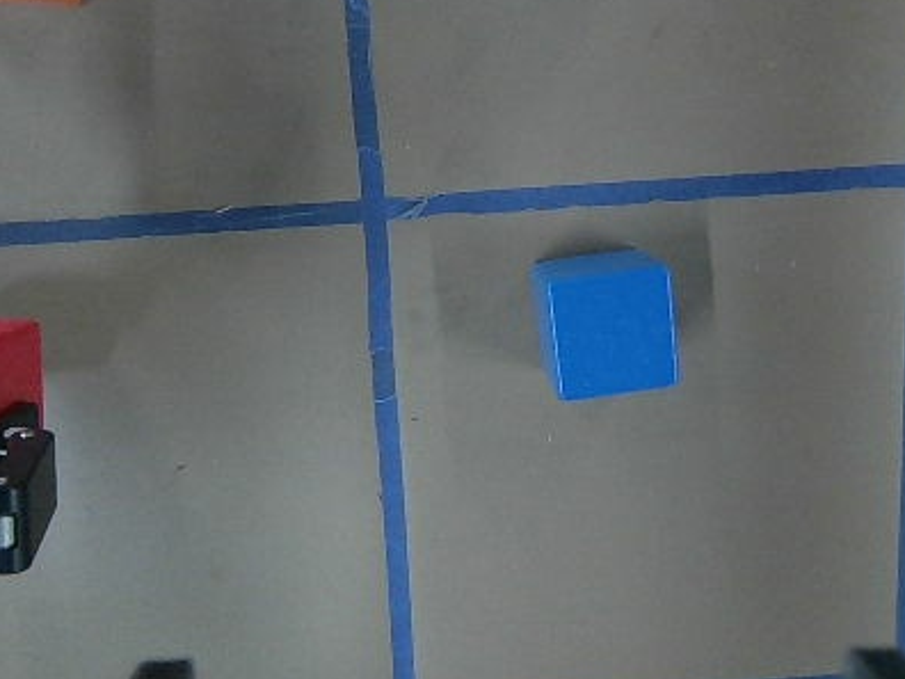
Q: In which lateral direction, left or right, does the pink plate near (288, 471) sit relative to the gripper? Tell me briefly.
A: I can't find the pink plate in this picture.
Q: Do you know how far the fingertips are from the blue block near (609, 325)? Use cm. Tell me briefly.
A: The Euclidean distance from the gripper fingertips to the blue block near (609, 325) is 26.4 centimeters.
